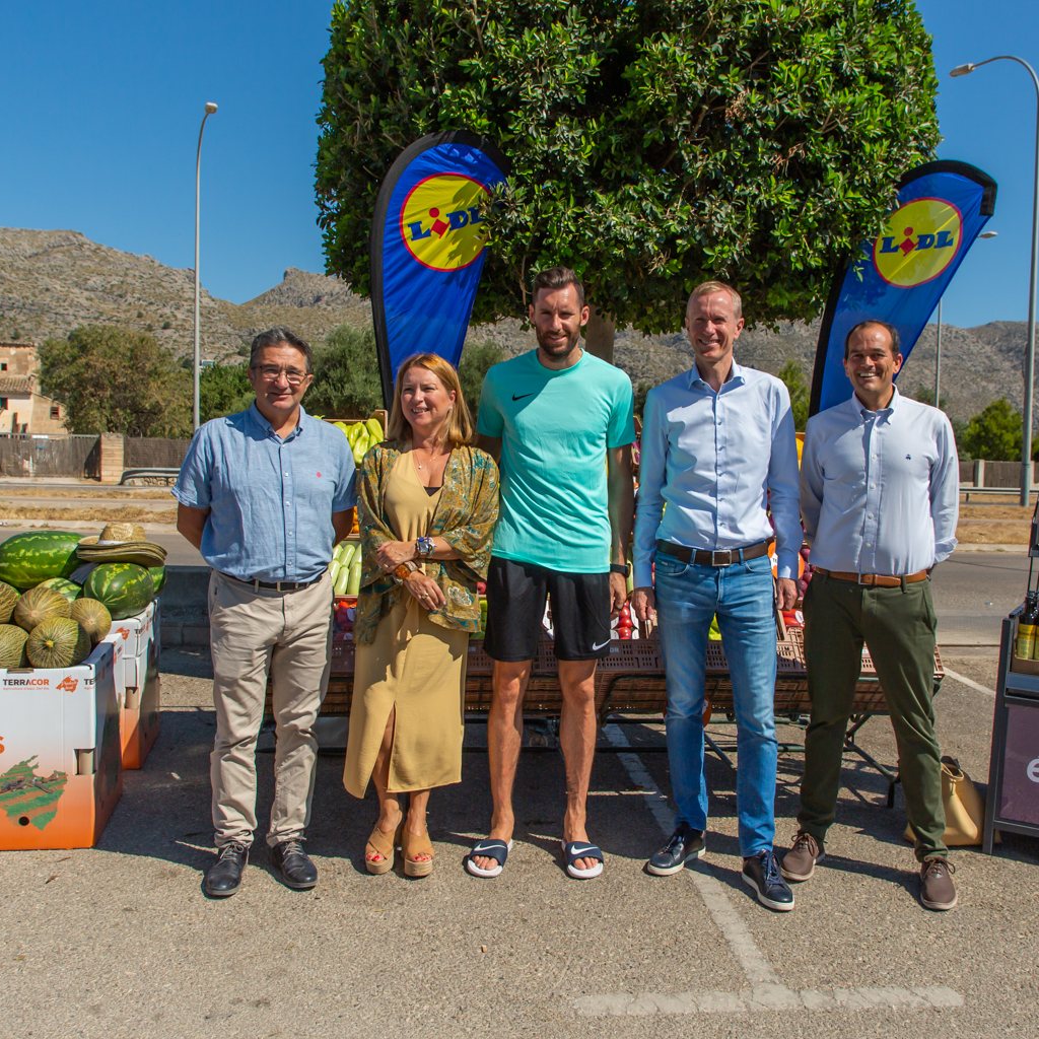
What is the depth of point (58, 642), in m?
3.842
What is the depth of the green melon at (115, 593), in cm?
482.4
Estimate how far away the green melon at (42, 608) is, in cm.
404.3
